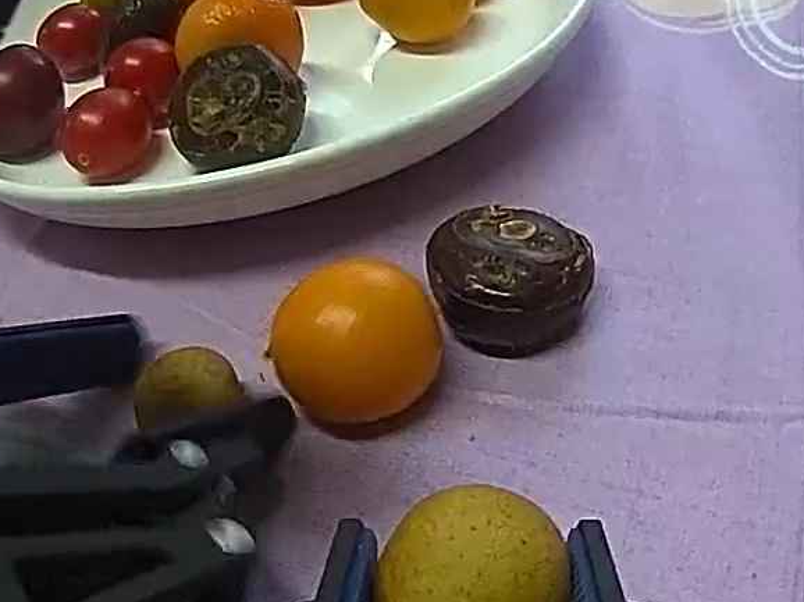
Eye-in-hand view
Question: After trading the spots of the dark brown fruit @ (509, 277) and the orange @ (355, 345), which way would the orange @ (355, 345) have moved in the picture, left or right?
Answer: right

Question: If depth is the z coordinate along the optical axis, pointing away from the lens, is the depth of the small yellow fruit @ (470, 577) higher than that of the orange @ (355, 345)?
Answer: no

Question: Suppose the dark brown fruit @ (509, 277) is moved to where the orange @ (355, 345) now sits. Which way does it go in the image, left or right?
Answer: left

